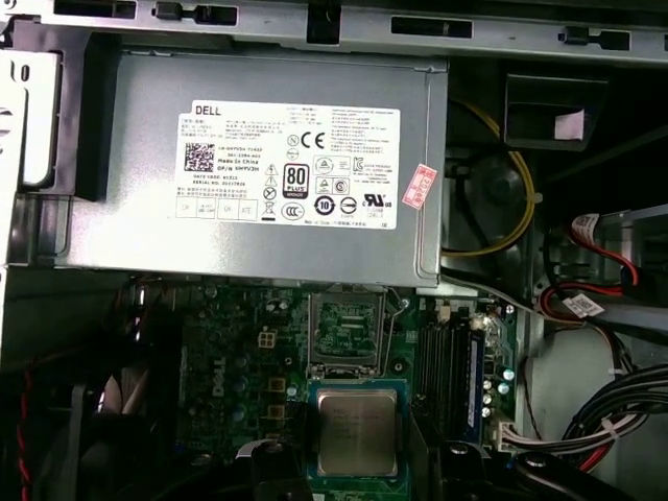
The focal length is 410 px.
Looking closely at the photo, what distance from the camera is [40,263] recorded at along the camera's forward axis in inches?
5.49

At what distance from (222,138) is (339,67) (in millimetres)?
48

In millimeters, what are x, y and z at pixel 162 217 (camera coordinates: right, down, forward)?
(-60, -13, 143)

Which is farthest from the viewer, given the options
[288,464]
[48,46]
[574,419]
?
[574,419]

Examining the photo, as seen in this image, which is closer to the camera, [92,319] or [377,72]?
[377,72]

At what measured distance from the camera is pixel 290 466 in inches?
3.89

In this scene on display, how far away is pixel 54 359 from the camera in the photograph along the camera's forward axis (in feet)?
0.522

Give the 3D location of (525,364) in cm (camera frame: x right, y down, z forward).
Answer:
(13.6, 7.8, 29.1)

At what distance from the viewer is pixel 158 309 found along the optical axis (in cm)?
24.8

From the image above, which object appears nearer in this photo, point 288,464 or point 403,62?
point 288,464

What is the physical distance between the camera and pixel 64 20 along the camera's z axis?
0.135 meters

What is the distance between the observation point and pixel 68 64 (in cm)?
13.3

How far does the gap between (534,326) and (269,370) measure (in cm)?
18.8

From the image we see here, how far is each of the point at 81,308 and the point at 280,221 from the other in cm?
10.6

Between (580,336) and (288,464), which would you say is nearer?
(288,464)

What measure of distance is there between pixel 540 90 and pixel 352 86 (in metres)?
0.068

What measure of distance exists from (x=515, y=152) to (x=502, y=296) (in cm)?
10.6

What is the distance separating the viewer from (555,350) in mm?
296

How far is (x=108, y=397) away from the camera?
183 millimetres

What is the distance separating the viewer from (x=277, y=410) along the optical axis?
0.275 m

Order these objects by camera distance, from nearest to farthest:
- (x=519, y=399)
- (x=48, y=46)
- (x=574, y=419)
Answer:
(x=48, y=46), (x=574, y=419), (x=519, y=399)

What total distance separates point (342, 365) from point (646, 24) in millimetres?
230

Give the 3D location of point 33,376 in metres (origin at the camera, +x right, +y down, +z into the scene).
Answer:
(-0.105, 0.042, 0.143)
